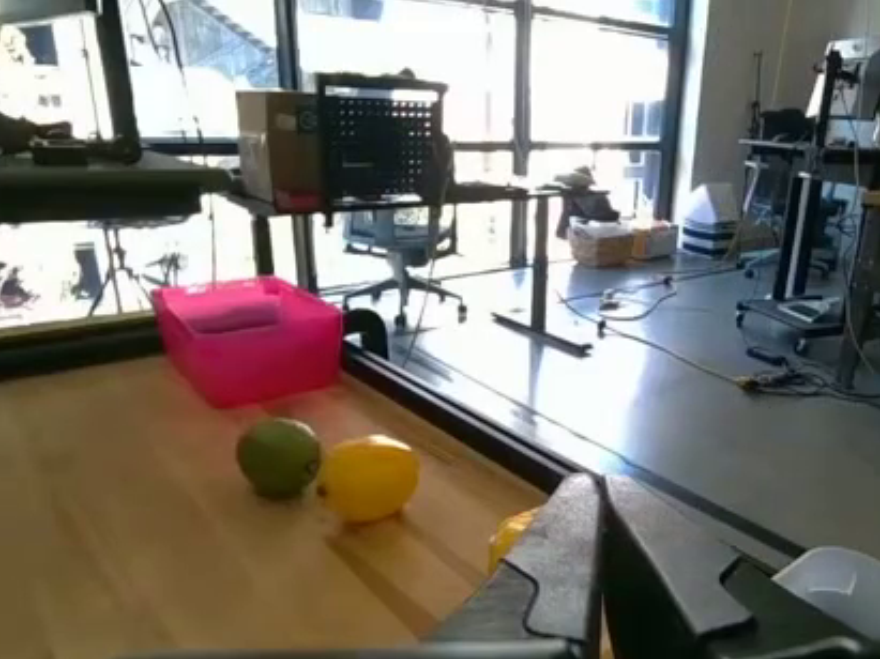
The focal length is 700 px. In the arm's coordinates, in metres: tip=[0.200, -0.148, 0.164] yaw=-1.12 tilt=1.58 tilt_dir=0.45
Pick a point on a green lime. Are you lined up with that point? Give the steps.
Green lime: pixel (277, 448)
Going straight down, the gripper lands: below the picture
Error right in the picture ≈ -0.170 m
Error up in the picture ≈ 0.300 m
Picture right, in the arm's axes = (cos(yaw), sin(yaw)) = (cos(-1.12), sin(-1.12)) = (0.436, -0.900)
Picture up, in the arm's axes = (-sin(yaw), cos(yaw)) = (0.900, 0.436)
Move = error right × picture right + error up × picture up = -0.170 × (0.436, -0.900) + 0.300 × (0.900, 0.436) = (0.196, 0.284) m
New position = tip + move = (0.200, -0.148) + (0.196, 0.284) = (0.396, 0.136) m
Length of the move = √(0.196² + 0.284²) = 0.345 m
Lined up (within 0.02 m)? 0.345 ≥ 0.02, so no
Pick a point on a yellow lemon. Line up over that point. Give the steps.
Yellow lemon: pixel (367, 482)
Going straight down, the gripper lands: below the picture
Error right in the picture ≈ -0.106 m
Error up in the picture ≈ 0.267 m
Picture right, in the arm's axes = (cos(yaw), sin(yaw)) = (cos(-1.12), sin(-1.12)) = (0.436, -0.900)
Picture up, in the arm's axes = (-sin(yaw), cos(yaw)) = (0.900, 0.436)
Move = error right × picture right + error up × picture up = -0.106 × (0.436, -0.900) + 0.267 × (0.900, 0.436) = (0.194, 0.212) m
New position = tip + move = (0.200, -0.148) + (0.194, 0.212) = (0.394, 0.064) m
Length of the move = √(0.194² + 0.212²) = 0.287 m
Lined up already (within 0.02 m)? 0.287 ≥ 0.02, so no
